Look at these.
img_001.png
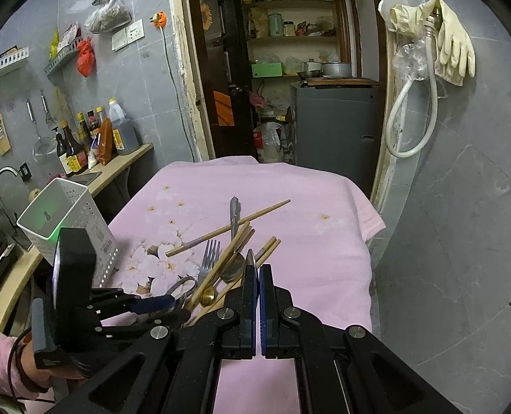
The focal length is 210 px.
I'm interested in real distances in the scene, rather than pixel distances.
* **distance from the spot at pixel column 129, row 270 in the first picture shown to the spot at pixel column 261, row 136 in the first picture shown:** 147.9 cm
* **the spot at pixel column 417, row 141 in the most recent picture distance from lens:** 54.7 cm
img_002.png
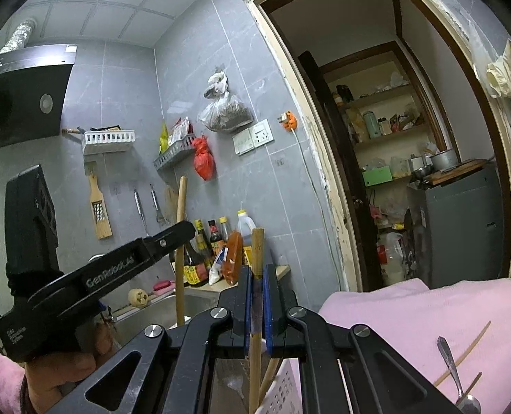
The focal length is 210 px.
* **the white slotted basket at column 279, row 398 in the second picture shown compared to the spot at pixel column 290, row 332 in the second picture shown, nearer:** the spot at pixel column 290, row 332 in the second picture shown
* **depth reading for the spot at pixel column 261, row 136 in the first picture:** 159.1 cm
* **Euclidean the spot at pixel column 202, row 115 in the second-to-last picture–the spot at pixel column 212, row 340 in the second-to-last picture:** 80.0 cm
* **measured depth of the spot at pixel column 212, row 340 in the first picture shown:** 6.1 cm
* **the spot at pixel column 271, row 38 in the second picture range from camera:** 64.5 cm
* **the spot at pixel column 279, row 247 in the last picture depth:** 79.2 cm
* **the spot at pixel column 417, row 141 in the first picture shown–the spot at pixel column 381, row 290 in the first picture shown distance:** 73.2 cm
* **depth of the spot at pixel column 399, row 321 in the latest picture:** 25.6 cm
